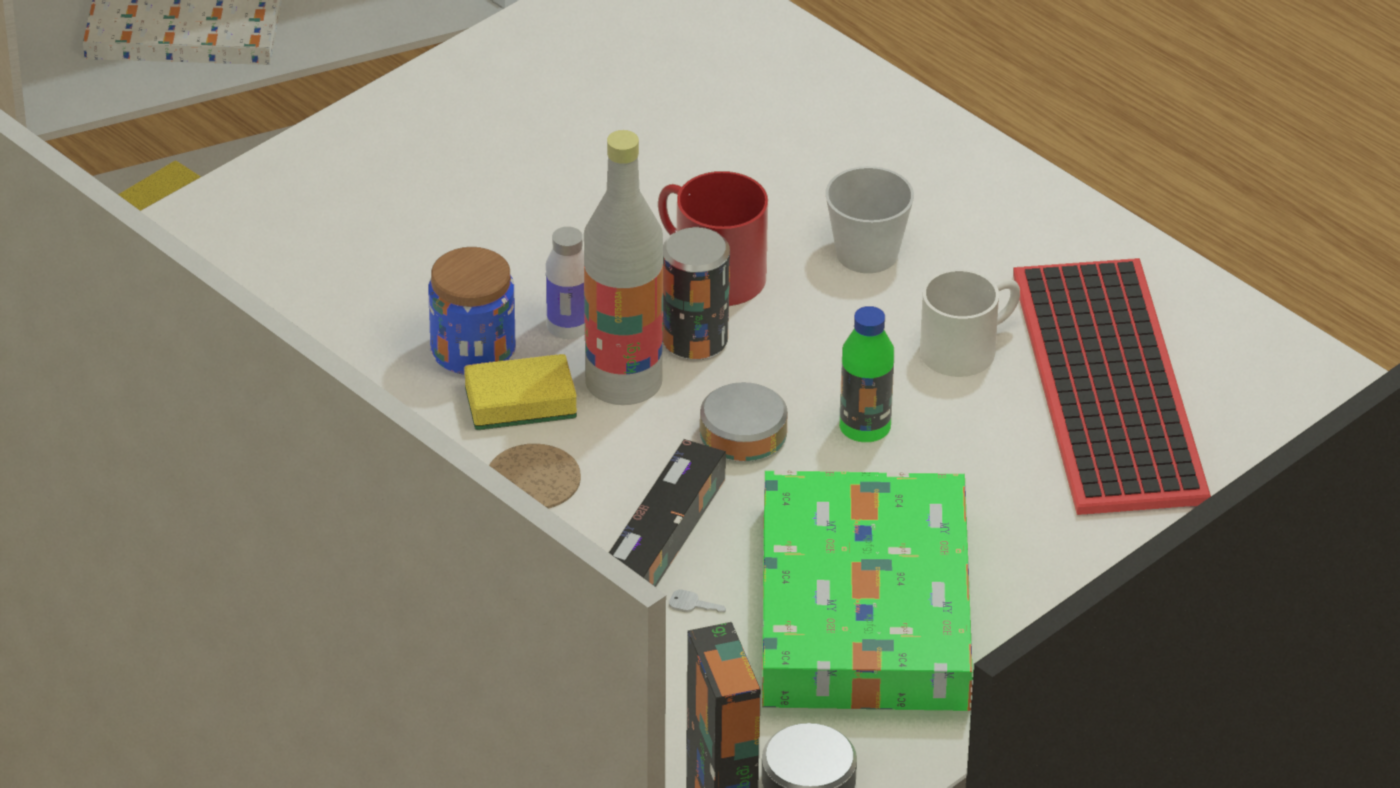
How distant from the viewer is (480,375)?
4554 millimetres

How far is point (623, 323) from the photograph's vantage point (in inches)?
177.11

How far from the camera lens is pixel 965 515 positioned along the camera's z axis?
4378 mm

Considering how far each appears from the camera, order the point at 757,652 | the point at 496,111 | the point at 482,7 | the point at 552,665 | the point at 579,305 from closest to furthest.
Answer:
the point at 552,665, the point at 757,652, the point at 579,305, the point at 496,111, the point at 482,7

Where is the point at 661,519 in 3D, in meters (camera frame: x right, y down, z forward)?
(-0.036, 0.118, 4.390)

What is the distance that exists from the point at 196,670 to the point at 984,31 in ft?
7.067

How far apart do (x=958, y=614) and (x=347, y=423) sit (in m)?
0.687

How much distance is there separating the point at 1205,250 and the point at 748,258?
51.63 inches

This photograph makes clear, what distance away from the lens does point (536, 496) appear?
4463mm

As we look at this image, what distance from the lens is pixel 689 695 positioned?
408.5cm

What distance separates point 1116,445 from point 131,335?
994 mm

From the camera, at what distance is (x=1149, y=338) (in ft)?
15.169

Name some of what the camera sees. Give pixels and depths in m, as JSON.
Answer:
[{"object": "bottle", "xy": [867, 378], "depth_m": 4.476}, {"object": "mug", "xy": [962, 321], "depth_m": 4.556}]

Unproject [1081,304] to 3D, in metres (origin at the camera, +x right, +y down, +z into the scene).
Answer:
(0.381, -0.089, 4.662)

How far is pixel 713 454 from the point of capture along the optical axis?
14.628 feet

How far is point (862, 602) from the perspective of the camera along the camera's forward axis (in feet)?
14.073

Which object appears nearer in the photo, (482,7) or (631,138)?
(631,138)

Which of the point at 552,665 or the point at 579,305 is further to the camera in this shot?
the point at 579,305
